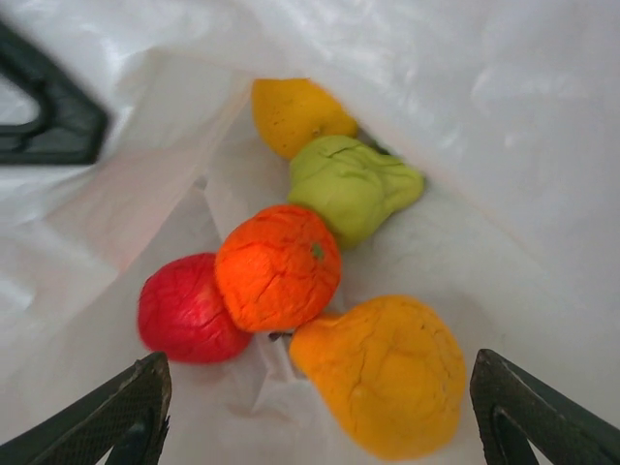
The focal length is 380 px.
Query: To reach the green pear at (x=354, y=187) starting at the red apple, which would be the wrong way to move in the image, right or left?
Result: Left
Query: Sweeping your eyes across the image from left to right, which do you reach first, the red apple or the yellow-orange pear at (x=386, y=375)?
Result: The red apple
